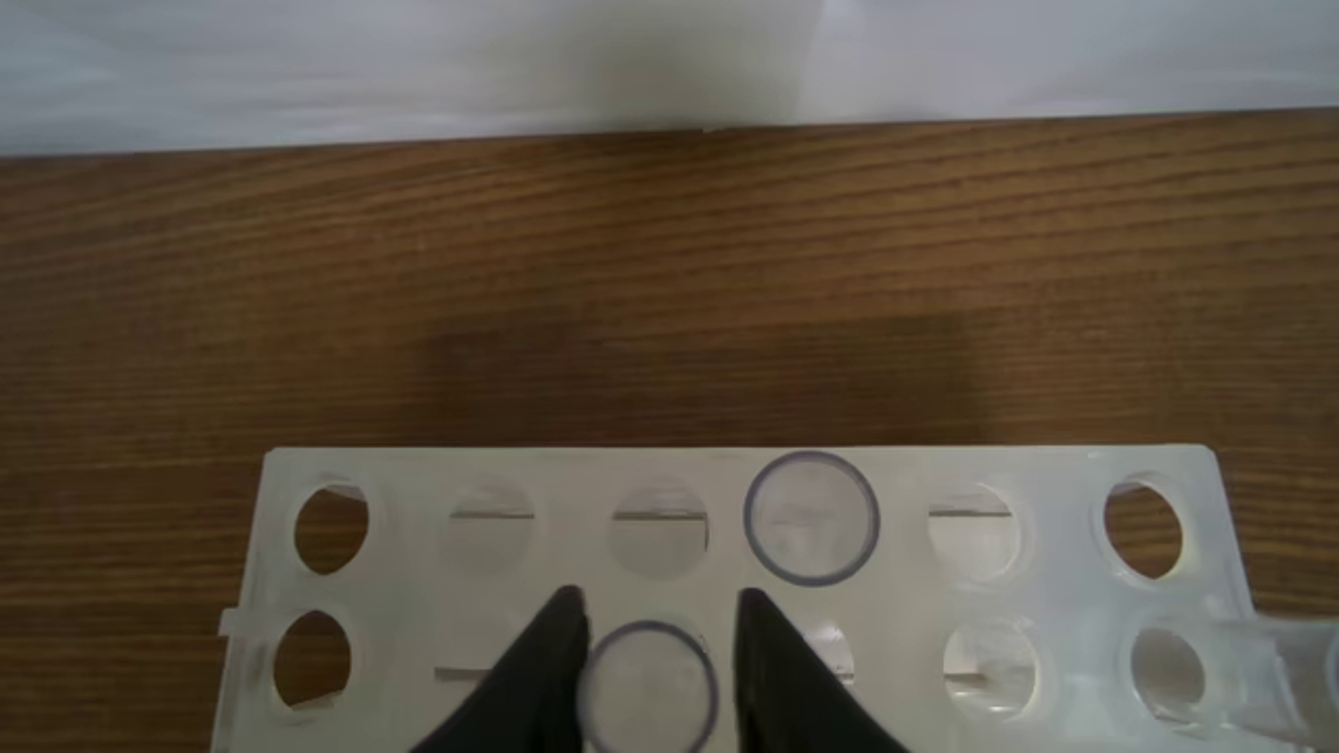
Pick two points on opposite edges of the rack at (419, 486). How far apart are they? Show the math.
True size ≈ 18.4 cm
Edge pixels: (239, 598), (1250, 598)
Apparent size = 1250 - 239 = 1011 px
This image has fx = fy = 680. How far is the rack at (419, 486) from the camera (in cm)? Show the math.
Depth = focal length · true size / apparent size = 680 · 18.4 / 1011 = 12.4 cm
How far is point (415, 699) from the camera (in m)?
0.121
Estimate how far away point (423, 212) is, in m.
0.254
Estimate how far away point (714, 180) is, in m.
0.254
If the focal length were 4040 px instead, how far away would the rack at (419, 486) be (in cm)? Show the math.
Depth = focal length · true size / apparent size = 4040 · 18.4 / 1011 = 73.5 cm
